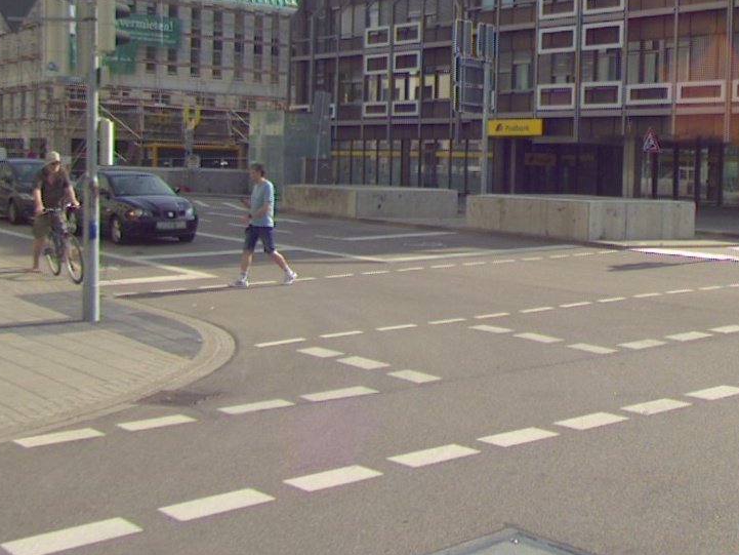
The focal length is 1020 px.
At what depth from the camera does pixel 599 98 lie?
1737 inches

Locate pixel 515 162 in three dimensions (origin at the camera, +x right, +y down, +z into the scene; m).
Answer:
(7.60, -5.72, 52.19)

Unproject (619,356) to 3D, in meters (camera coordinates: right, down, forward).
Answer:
(2.22, 0.67, 8.90)

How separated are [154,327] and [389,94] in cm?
4766

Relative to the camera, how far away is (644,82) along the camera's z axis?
4110cm

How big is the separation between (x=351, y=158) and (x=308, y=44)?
8612 millimetres

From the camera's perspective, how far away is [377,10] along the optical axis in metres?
59.5

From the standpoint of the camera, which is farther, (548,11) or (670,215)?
(548,11)

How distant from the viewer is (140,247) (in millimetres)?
19770

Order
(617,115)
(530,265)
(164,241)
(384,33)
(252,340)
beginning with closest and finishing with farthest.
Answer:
(252,340), (530,265), (164,241), (617,115), (384,33)

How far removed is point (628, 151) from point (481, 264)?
3223 centimetres

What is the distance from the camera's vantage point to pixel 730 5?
37.8 metres

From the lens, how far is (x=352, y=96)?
61722 mm

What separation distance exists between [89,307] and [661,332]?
19.6 ft

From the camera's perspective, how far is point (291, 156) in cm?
5042

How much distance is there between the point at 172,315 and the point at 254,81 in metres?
65.1

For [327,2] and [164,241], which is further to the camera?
[327,2]

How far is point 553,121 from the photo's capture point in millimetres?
46372

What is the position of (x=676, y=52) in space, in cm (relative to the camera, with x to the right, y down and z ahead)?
(1247, -872, 3988)

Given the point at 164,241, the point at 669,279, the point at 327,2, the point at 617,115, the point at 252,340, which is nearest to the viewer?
the point at 252,340

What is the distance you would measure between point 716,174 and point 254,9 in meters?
36.8

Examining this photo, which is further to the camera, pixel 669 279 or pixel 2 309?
pixel 669 279

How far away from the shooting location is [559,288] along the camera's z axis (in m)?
13.5
